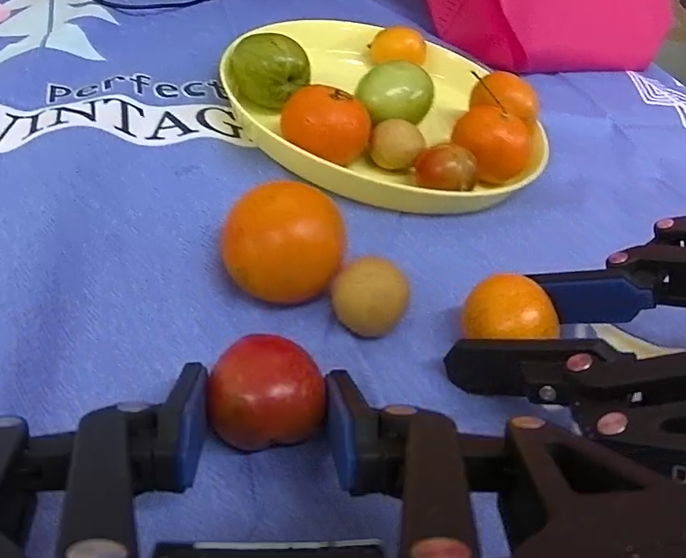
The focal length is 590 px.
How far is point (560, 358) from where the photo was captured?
15.6 cm

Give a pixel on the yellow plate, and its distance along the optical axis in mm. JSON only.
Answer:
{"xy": [347, 179], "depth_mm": 246}

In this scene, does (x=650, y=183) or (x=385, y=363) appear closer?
(x=385, y=363)

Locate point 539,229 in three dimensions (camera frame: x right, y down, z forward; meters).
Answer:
(0.094, -0.022, 0.269)

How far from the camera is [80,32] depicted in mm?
323

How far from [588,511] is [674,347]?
0.588 ft

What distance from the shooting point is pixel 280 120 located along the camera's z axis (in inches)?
10.26

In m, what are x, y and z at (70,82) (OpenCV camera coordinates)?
(-0.146, -0.106, 0.280)

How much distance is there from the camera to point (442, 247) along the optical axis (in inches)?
9.56

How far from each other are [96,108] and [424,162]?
0.159 m

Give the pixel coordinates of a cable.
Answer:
[139, 6]

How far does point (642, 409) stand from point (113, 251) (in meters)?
0.176

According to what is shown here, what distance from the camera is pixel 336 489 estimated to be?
154mm

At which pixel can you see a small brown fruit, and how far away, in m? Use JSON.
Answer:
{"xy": [368, 295], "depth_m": 0.188}

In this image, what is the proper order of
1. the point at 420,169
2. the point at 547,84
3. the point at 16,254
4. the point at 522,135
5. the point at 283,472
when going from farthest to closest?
1. the point at 547,84
2. the point at 522,135
3. the point at 420,169
4. the point at 16,254
5. the point at 283,472

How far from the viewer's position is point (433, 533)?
6.9 cm

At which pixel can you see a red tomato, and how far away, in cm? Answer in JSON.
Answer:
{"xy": [266, 392], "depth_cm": 13.6}

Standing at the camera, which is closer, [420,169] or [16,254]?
[16,254]

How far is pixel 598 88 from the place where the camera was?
432 millimetres

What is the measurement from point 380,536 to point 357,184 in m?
0.148

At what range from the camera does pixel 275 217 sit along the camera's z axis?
18.8 cm
